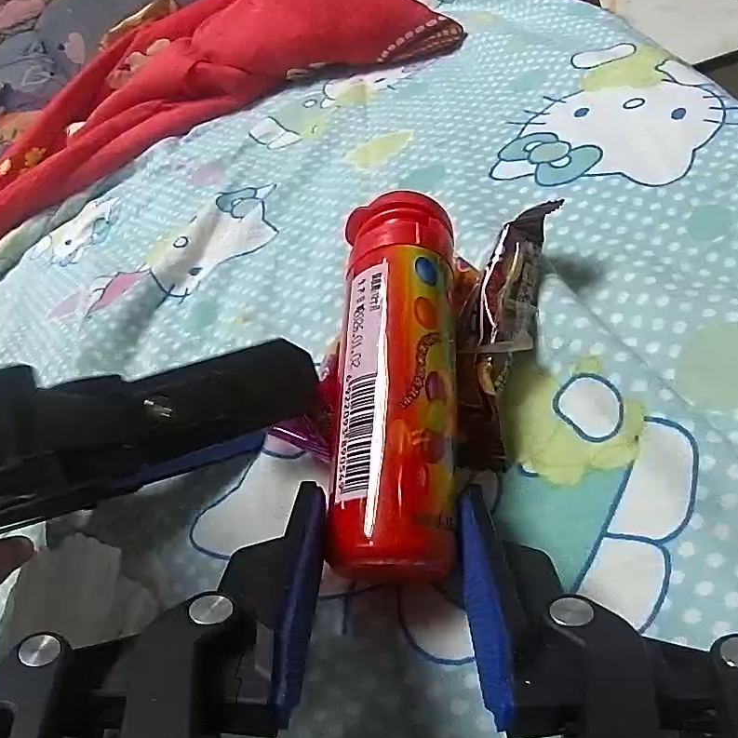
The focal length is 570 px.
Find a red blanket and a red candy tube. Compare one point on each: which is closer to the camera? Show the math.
Red blanket: pixel (303, 13), depth ≈ 33.9 cm
Red candy tube: pixel (392, 521), depth ≈ 10.6 cm
Compare the depths: 10.6 < 33.9
Closer to the camera: red candy tube
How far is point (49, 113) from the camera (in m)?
0.50
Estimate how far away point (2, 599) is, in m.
0.17
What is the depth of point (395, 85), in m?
0.32
